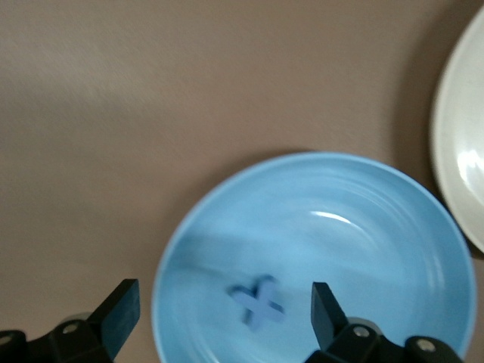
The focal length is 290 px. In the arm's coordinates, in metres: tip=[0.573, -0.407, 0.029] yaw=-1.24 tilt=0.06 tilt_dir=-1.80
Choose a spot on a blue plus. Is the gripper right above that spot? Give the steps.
Blue plus: at (258, 302)
Spot straight below the gripper: (226, 273)
Gap right in the image ≈ 0.020 m
Gap up in the image ≈ -0.021 m
Image right, in the arm's axes = (cos(yaw), sin(yaw)) = (cos(-1.24), sin(-1.24)) = (0.325, -0.946)
Image up, in the arm's axes = (-sin(yaw), cos(yaw)) = (0.946, 0.325)
Move = gap right × image right + gap up × image up = 0.020 × (0.325, -0.946) + (-0.021) × (0.946, 0.325) = (-0.013, -0.026) m
Goal = tip + move = (0.573, -0.407) + (-0.013, -0.026) = (0.560, -0.433) m
Length of the move = √((-0.013)² + (-0.026)²) = 0.029 m
Lined up (within 0.02 m)? 0.029 ≥ 0.02, so no
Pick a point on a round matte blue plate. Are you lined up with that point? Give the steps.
Round matte blue plate: at (338, 219)
Spot straight below the gripper: (226, 273)
Gap right in the image ≈ 0.073 m
Gap up in the image ≈ 0.035 m
Image right, in the arm's axes = (cos(yaw), sin(yaw)) = (cos(-1.24), sin(-1.24)) = (0.325, -0.946)
Image up, in the arm's axes = (-sin(yaw), cos(yaw)) = (0.946, 0.325)
Move = gap right × image right + gap up × image up = 0.073 × (0.325, -0.946) + 0.035 × (0.946, 0.325) = (0.057, -0.058) m
Goal = tip + move = (0.573, -0.407) + (0.057, -0.058) = (0.630, -0.465) m
Length of the move = √(0.057² + (-0.058)²) = 0.081 m
Lined up (within 0.02 m)? 0.081 ≥ 0.02, so no
